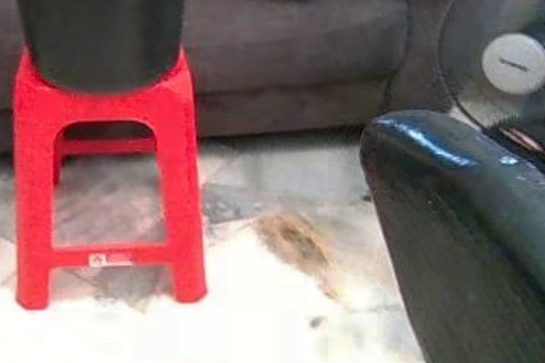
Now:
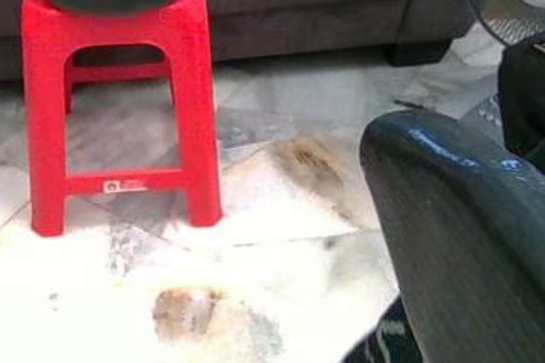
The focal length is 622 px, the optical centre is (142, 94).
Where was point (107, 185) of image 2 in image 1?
[93, 258]
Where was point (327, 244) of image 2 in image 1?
[313, 324]
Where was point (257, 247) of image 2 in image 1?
[241, 325]
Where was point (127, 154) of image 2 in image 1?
[114, 228]
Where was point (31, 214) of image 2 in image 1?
[16, 286]
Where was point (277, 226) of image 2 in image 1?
[261, 304]
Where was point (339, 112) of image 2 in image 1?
[324, 190]
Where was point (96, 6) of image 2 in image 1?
[86, 84]
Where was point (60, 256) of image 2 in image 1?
[44, 330]
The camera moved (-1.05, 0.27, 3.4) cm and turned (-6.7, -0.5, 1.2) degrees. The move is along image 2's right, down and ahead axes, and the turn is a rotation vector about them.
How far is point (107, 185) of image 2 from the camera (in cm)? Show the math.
Match in image 1: (93, 258)
Lens distortion: small
Corrected for the turn = (93, 258) rotated by (6.7, 0.5, -1.2) degrees = (102, 183)
Shift in x = 102 - 107 = -5 px, too small to triangulate
Depth by eye ≈ 99.8 cm
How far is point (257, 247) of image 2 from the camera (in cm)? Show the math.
Match in image 1: (241, 325)
Lens distortion: small
Corrected for the turn = (241, 325) rotated by (6.7, 0.5, -1.2) degrees = (247, 244)
Shift in x = 247 - 257 = -10 px
Pixels from centre = 247 - 142 = 105 px
Depth = (focal length · move right - pixels from centre · move ahead) / shift = (622 · (-1.05) - 105 · 3.4) / (-10) = (-653.1 - 357) / (-10) = -1010.1 / (-10) = 101.0 cm
